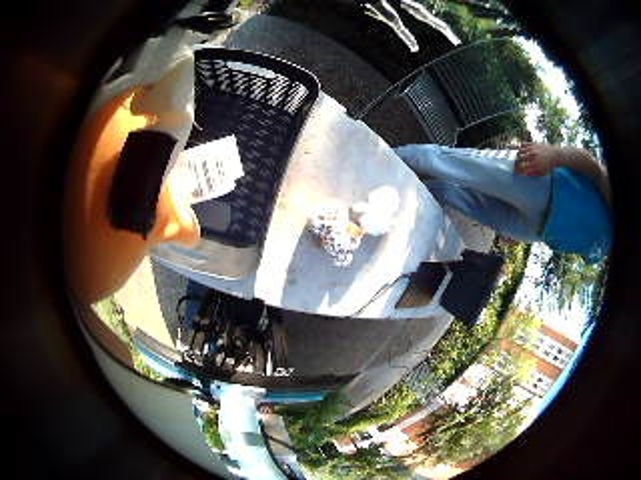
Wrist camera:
In this picture, how far from the camera is the surface at column 239, row 335 in meters?
=> about 0.386 meters
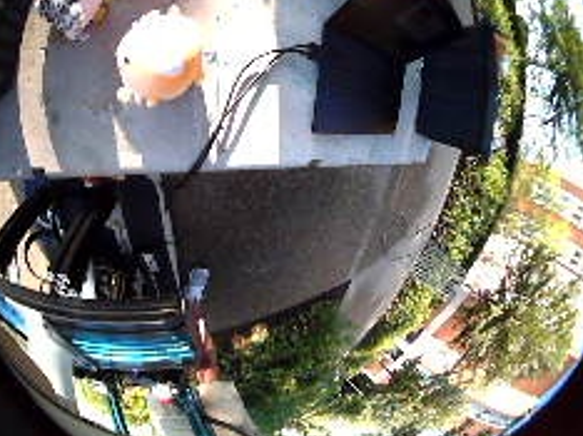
In this picture, how far from the camera is the surface at column 300, row 280 in meters?
=> about 1.598 meters
